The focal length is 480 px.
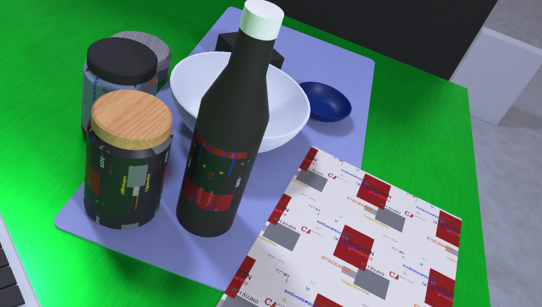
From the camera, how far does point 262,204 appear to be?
0.532m

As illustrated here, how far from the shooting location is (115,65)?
47.1 centimetres

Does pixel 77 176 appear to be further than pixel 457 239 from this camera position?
No

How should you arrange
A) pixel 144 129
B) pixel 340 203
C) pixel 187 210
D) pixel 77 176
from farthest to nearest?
pixel 340 203 > pixel 77 176 > pixel 187 210 > pixel 144 129

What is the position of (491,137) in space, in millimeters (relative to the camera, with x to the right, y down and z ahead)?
(969, -69, 2132)

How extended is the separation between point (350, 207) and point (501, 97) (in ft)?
6.079

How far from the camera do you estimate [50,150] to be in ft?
1.666

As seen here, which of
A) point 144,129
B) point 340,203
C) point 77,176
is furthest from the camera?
point 340,203

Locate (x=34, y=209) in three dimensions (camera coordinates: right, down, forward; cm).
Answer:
(-22.0, 5.2, 45.0)

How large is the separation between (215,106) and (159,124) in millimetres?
52

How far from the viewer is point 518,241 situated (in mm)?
1653

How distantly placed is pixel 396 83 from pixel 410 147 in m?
0.178

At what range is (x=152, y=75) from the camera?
49.0cm

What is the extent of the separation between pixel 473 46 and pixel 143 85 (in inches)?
74.12

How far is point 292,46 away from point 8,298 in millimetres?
596

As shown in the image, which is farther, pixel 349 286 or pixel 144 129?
pixel 349 286

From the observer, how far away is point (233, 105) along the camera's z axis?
1.255 feet

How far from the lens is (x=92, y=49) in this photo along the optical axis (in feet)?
1.575

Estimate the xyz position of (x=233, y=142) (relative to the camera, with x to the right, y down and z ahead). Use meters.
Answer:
(-0.031, -0.009, 0.398)

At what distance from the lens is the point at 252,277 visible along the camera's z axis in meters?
0.458

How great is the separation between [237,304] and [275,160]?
207 millimetres

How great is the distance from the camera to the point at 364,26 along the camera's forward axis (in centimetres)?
108.4
